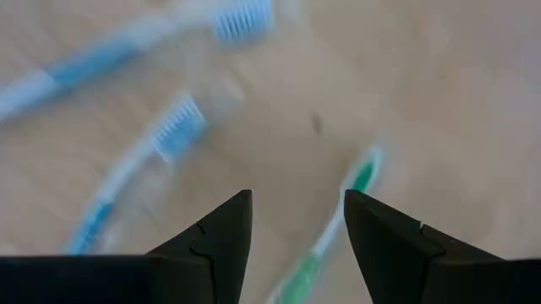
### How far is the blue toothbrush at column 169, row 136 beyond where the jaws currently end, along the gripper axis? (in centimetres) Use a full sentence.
The blue toothbrush at column 169, row 136 lies ahead of the gripper tips, along the gripper axis, by 3.5 cm.

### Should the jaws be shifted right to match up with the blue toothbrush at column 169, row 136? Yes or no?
no

